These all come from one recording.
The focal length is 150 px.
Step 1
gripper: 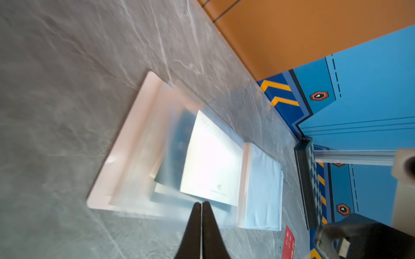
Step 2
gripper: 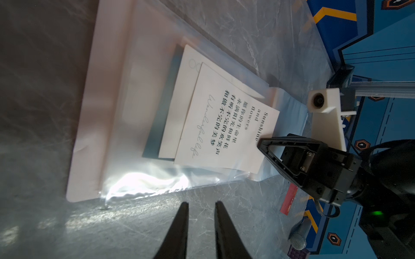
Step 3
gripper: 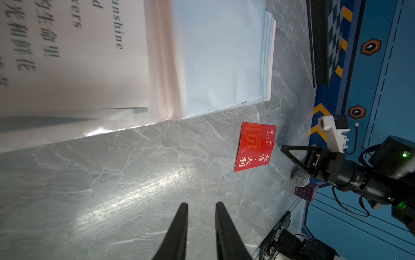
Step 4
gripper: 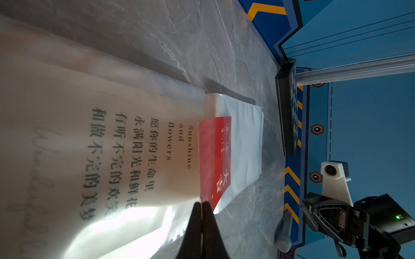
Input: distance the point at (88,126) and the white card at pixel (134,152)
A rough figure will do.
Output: 31 mm
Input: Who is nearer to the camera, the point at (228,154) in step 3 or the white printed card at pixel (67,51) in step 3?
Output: the white printed card at pixel (67,51) in step 3
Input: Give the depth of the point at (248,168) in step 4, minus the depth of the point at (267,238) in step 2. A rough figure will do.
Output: -124 mm
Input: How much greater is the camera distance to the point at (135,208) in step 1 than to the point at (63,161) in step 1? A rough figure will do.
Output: 33 mm
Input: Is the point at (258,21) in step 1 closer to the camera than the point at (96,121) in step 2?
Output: no
